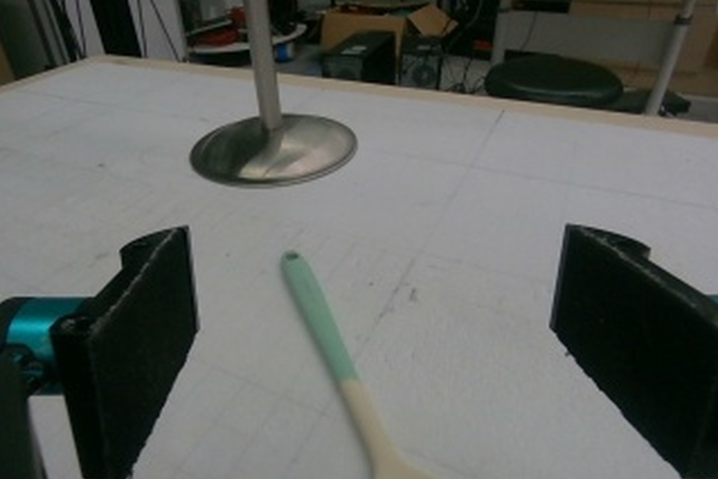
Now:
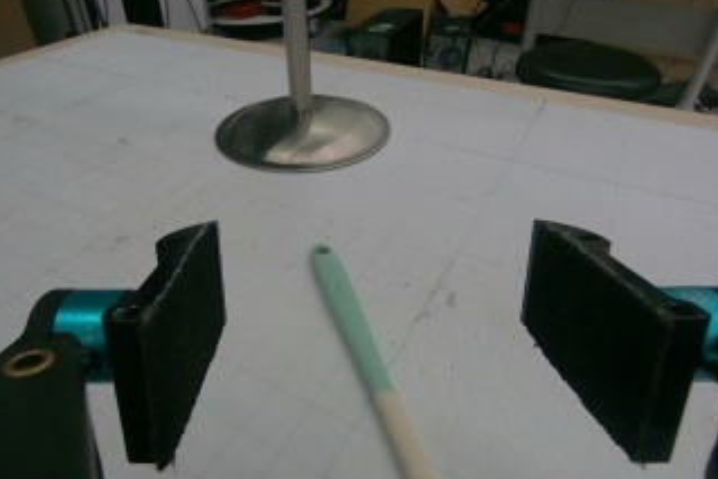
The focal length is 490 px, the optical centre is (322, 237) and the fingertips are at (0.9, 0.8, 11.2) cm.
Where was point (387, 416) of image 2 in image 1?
[352, 402]
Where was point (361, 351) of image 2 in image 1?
[328, 346]
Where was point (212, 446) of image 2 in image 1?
[189, 438]
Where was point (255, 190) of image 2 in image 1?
[228, 204]
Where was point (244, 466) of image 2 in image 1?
[219, 454]
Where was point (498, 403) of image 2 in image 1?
[456, 385]
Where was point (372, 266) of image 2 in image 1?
[339, 269]
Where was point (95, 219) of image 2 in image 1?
[75, 239]
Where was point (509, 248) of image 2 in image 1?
[469, 246]
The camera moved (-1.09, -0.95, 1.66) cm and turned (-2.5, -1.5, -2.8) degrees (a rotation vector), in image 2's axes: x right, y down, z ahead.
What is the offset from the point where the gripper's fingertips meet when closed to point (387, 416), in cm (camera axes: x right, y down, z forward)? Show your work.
In image 1: (352, 402)
Lens distortion: small
With the camera's turn undone = (352, 402) rotated by (2.5, 1.5, 2.8) degrees = (357, 380)
Disparity in y = 380 − 416 = -36 px
Pixels from centre = 380 − 237 = 143 px
Depth = (focal length × move down − pixels from centre × move ahead) / disparity = (490 × (-0.95) − 143 × 1.66) / (-36) = (-465.5 − 237.38) / (-36) = -702.88 / (-36) = 19.5 cm
Right of the camera = (x − centre x) × depth / focal length = (387 − 322) × 19.5 / 490 = 2.6 cm
Down from the camera = (y − centre y) × depth / focal length = (416 − 237) × 19.5 / 490 = 7.1 cm
Offset = (right, down, depth) − fingertips = (2.6, 7.1, 19.5) − (0.9, 0.8, 11.2) = (1.7, 6.3, 8.3) cm
Would closing now pinch that exact spot? no
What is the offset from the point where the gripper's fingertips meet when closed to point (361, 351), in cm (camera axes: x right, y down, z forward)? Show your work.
In image 1: (328, 346)
Lens distortion: small
With the camera's turn undone = (328, 346) rotated by (2.5, 1.5, 2.8) degrees = (336, 324)
Disparity in y = 324 − 351 = -27 px
Pixels from centre = 324 − 237 = 87 px
Depth = (focal length × move down − pixels from centre × move ahead) / disparity = (490 × (-0.95) − 87 × 1.66) / (-27) = (-465.5 − 144.42) / (-27) = -609.92 / (-27) = 22.6 cm
Right of the camera = (x − centre x) × depth / focal length = (361 − 322) × 22.6 / 490 = 1.8 cm
Down from the camera = (y − centre y) × depth / focal length = (351 − 237) × 22.6 / 490 = 5.3 cm
Offset = (right, down, depth) − fingertips = (1.8, 5.3, 22.6) − (0.9, 0.8, 11.2) = (0.9, 4.5, 11.4) cm
Would closing now pinch that exact spot? no
